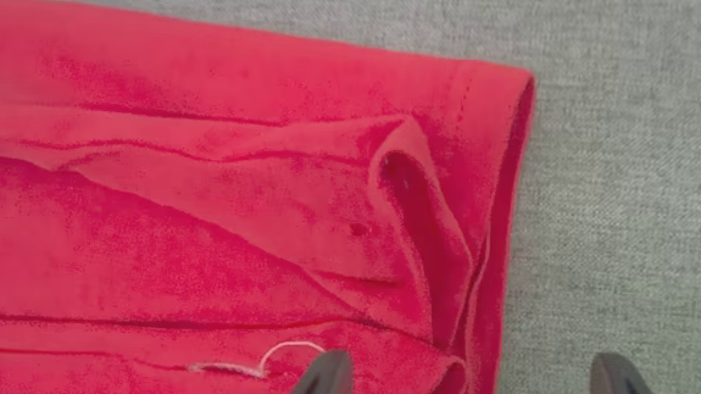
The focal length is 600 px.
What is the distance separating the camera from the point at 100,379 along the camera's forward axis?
0.153m

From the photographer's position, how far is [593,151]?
5.49 inches

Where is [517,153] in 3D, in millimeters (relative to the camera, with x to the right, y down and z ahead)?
(39, -11, 140)

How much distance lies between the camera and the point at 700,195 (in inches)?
5.14

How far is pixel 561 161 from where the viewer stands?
14.1 centimetres

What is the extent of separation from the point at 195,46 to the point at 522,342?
0.345 ft

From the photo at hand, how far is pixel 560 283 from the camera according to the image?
13.6 centimetres

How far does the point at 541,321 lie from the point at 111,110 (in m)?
0.115

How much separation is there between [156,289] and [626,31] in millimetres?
130

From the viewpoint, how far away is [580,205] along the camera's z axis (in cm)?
13.8

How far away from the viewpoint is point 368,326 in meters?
0.137

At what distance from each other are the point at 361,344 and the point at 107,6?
0.109 meters

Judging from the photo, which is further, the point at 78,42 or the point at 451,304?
the point at 78,42

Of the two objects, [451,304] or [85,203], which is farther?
[85,203]

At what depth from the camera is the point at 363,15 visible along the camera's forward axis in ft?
0.530

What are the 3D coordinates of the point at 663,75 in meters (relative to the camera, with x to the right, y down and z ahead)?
(0.075, -0.030, 0.138)

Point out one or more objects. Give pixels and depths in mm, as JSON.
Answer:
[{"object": "garment", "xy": [50, 228], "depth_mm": 163}]
